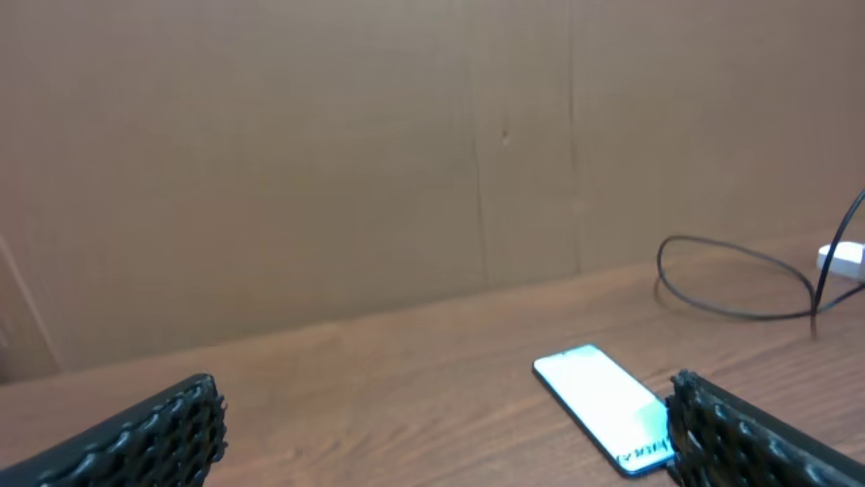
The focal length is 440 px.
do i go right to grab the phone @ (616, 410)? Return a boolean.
True
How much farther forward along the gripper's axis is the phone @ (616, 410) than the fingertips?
20.6 cm.
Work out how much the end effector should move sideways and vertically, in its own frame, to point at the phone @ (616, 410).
Right: 15.9 cm, down: 22.3 cm.
